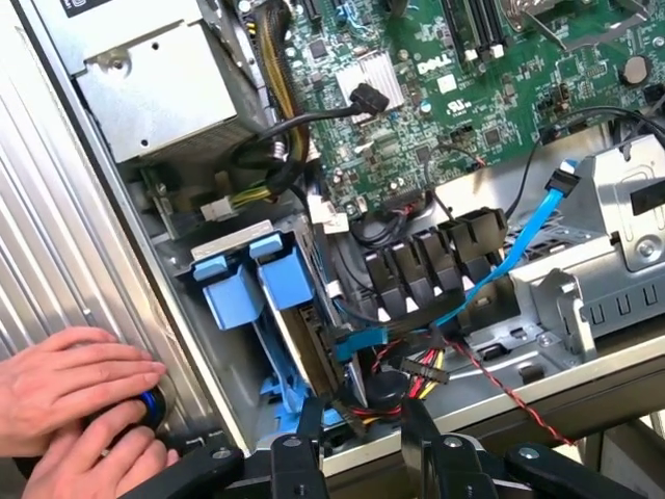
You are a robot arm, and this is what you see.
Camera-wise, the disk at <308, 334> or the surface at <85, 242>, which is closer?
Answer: disk at <308, 334>
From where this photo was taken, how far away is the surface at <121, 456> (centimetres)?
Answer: 32.5
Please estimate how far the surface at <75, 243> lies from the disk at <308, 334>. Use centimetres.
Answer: 27.1
